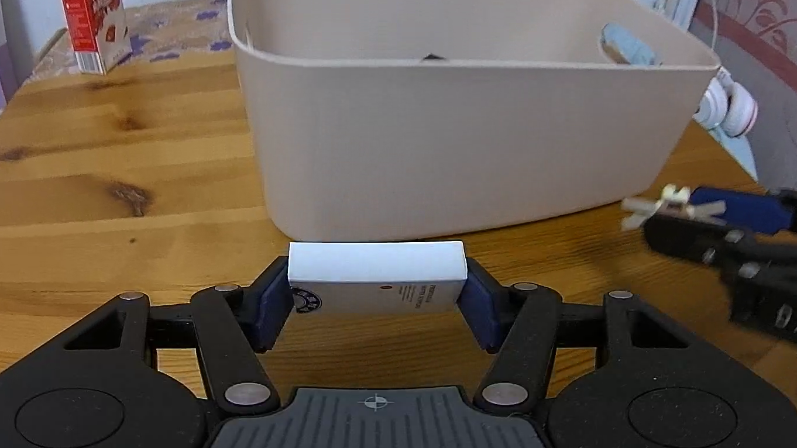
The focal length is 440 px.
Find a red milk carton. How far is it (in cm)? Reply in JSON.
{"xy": [94, 8], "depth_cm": 33.5}
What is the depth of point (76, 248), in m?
0.21
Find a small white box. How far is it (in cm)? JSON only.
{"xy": [375, 262], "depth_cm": 13.6}
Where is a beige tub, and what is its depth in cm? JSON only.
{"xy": [465, 142], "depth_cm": 18.3}
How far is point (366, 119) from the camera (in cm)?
16.6
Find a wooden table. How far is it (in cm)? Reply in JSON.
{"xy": [103, 189], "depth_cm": 25.5}
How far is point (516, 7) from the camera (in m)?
0.36
